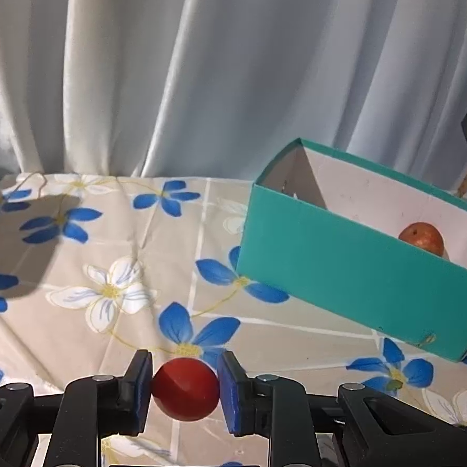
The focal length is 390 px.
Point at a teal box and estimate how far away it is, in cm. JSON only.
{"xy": [327, 214], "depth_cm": 34.3}
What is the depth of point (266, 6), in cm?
45.4
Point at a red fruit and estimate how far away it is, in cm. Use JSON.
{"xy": [185, 387], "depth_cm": 12.8}
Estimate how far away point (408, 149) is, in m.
0.62
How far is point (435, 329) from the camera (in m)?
0.34
